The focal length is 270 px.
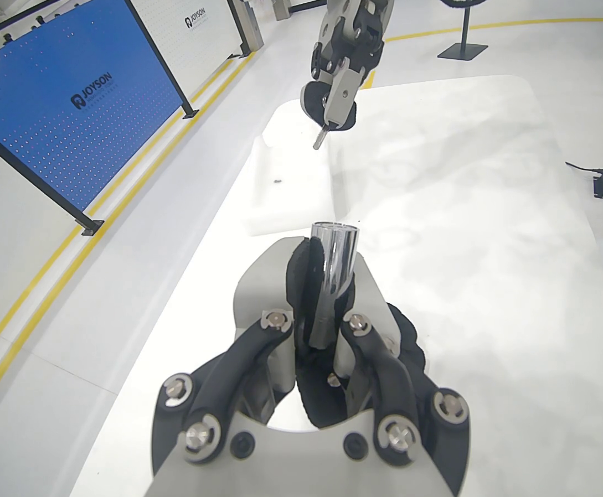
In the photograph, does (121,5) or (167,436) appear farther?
(121,5)

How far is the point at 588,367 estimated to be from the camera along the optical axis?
238mm

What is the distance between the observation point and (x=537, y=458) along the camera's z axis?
0.209 meters

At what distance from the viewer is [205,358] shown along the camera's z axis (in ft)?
1.169

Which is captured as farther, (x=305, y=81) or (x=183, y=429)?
(x=305, y=81)

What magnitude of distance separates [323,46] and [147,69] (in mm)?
2717

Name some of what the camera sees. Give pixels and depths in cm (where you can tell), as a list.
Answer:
- lock (333, 260): 10.1 cm
- key (320, 137)

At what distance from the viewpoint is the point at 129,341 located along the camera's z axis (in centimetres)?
118.6

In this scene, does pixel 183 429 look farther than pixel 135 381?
No

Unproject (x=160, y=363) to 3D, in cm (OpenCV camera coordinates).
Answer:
(-20.4, 16.6, 37.1)

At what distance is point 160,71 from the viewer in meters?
2.338

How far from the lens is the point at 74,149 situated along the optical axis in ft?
5.738

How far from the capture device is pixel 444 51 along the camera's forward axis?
6.894ft

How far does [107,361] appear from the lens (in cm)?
115.1

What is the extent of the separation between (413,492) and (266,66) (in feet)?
11.976

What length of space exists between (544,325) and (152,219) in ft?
6.420

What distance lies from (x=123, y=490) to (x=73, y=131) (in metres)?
2.250

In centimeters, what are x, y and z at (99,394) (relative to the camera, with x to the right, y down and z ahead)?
(-85.8, 62.1, 105.5)
